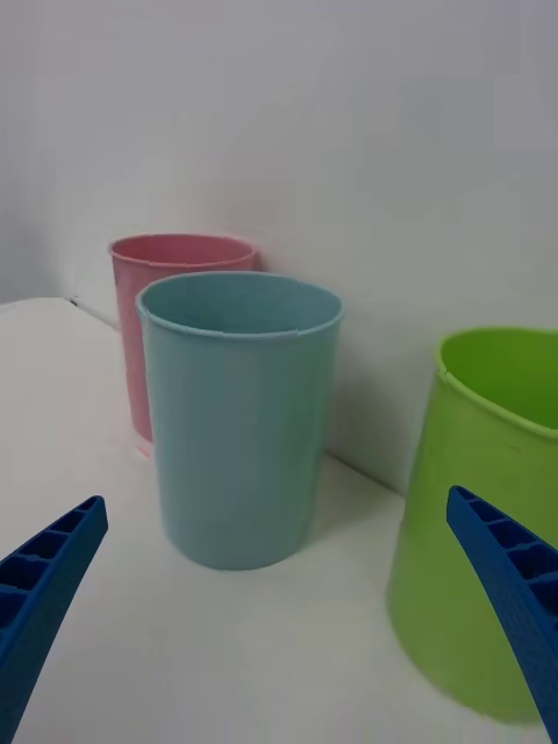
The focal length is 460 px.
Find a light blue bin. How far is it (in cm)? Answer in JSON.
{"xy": [238, 391], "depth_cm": 31.3}
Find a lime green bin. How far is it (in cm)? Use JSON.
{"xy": [493, 414], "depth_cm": 23.0}
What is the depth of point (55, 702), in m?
0.292
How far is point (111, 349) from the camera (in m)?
0.786
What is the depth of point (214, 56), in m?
0.503
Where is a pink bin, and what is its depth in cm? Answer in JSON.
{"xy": [134, 264], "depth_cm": 45.2}
